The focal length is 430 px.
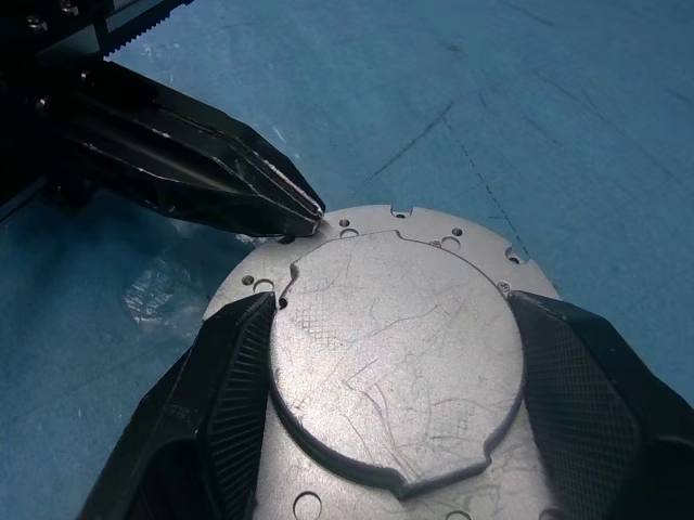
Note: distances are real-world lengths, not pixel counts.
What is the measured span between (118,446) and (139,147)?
0.253ft

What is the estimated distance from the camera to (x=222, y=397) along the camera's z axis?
68mm

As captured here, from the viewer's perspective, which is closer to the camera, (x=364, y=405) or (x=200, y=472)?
(x=200, y=472)

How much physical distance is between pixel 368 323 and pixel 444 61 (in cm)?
17.7

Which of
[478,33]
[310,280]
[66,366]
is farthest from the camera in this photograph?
[478,33]

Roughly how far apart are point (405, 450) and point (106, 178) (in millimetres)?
97

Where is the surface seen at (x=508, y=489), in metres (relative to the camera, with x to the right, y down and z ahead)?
(0.031, 0.042, 0.080)

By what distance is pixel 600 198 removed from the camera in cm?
18.5

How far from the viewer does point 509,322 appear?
97 mm

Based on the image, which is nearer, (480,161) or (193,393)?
(193,393)

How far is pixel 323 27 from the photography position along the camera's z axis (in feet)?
0.74

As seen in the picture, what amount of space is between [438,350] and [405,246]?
2.9 cm

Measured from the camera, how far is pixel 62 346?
135 millimetres

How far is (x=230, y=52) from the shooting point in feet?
0.69

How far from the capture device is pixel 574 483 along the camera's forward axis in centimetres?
7.5

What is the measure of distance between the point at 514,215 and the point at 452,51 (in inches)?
4.10

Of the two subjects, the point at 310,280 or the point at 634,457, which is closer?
the point at 634,457

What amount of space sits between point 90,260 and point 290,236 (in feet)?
0.28

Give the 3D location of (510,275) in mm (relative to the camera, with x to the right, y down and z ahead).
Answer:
(43, 3, 110)

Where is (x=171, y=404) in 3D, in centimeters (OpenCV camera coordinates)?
(-2.6, 2.1, 6.4)

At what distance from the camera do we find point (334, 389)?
8.8cm

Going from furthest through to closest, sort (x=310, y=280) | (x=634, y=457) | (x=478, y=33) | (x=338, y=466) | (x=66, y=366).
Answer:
(x=478, y=33), (x=66, y=366), (x=310, y=280), (x=338, y=466), (x=634, y=457)

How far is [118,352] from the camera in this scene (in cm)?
13.7
